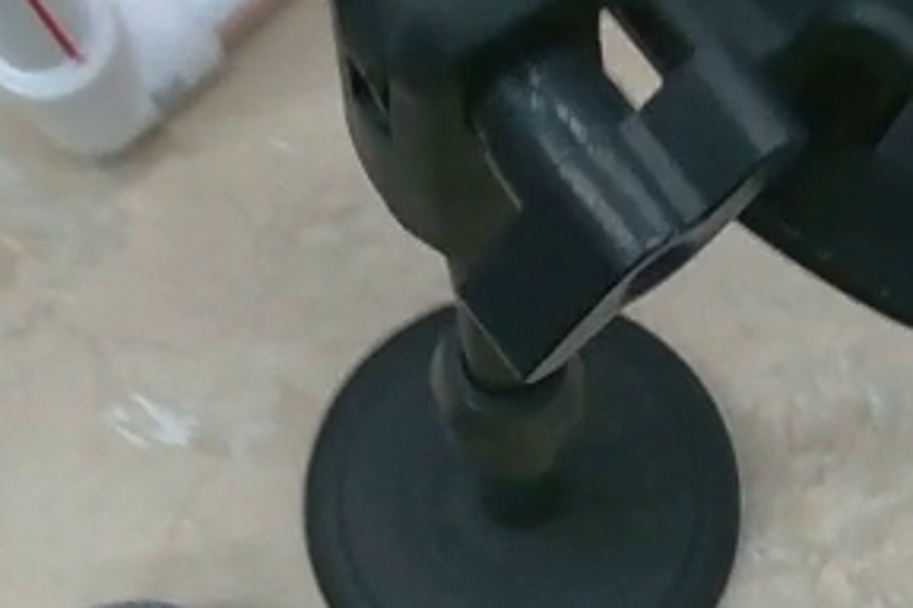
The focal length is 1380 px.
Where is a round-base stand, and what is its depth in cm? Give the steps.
Position in the image: (518, 558)
Edges: (306, 504), (736, 534)
Span in the image = sqrt((736 - 306)**2 + (534 - 504)**2) = 431 px
Real span ~ 10.7 cm
Distance = focal length * real span / span in the image = 1380 * 10.7 / 431 = 34.3 cm
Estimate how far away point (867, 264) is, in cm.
13.7
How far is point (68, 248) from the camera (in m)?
0.374
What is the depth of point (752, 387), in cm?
35.8
